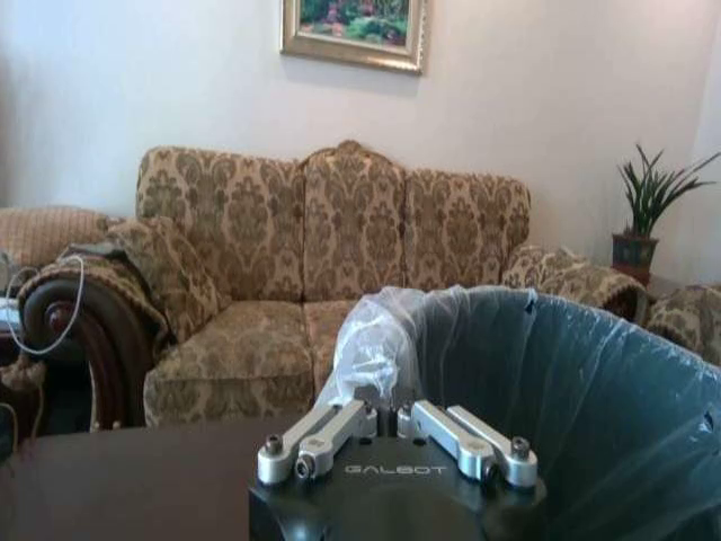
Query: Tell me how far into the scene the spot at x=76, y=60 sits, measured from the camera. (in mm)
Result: Close to 1724 mm.
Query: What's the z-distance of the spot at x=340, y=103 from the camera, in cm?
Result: Looks like 206.4 cm.
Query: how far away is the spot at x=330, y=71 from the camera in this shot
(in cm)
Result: Roughly 203.0 cm.
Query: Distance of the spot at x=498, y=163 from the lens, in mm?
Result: Close to 2353 mm.
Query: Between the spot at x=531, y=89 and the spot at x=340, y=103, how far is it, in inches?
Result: roughly 49.0 in
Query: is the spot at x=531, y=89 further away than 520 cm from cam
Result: no
